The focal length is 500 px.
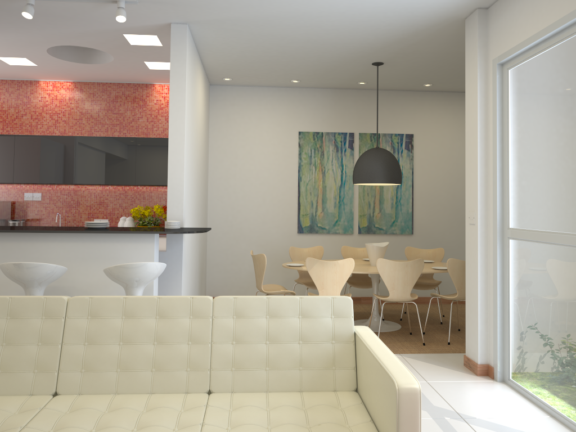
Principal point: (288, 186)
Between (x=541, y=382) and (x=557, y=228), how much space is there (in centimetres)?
114

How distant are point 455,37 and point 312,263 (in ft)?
9.11

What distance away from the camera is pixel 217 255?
23.7 feet

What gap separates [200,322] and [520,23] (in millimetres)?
3225

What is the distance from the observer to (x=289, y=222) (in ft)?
24.0

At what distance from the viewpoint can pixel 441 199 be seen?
7.49 meters

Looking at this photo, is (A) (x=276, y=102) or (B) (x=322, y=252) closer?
(B) (x=322, y=252)

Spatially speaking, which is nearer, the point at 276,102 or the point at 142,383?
the point at 142,383

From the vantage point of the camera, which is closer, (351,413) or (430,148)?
(351,413)

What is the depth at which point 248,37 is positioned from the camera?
525cm

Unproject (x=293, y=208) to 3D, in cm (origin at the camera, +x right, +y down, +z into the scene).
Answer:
(9, 33, 734)

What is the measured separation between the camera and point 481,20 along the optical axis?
437 centimetres

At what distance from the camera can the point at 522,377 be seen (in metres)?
3.85

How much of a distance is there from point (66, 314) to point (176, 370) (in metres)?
0.67

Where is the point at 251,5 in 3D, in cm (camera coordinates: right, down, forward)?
(-33, -160, 440)

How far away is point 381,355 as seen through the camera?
7.56ft

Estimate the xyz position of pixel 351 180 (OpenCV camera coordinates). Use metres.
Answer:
(0.95, -0.09, 7.39)

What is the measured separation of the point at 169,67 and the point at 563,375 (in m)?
5.38

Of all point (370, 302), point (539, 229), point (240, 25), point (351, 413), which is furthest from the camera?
point (370, 302)

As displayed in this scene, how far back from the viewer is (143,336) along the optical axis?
2.67m

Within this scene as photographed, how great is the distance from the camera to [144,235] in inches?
162

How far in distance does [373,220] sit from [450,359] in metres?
2.92

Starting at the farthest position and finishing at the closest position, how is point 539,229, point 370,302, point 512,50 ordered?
point 370,302
point 512,50
point 539,229
